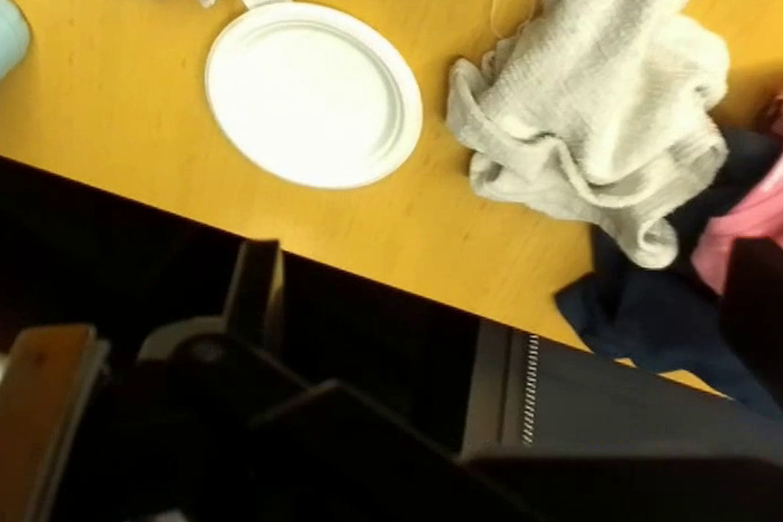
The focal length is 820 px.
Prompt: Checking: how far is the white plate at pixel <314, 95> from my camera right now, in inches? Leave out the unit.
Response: 25.0

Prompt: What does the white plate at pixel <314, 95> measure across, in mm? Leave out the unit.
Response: 173

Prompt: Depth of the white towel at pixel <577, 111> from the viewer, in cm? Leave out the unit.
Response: 50.9

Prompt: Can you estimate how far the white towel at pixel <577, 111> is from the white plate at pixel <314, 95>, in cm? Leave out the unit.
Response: 21.3

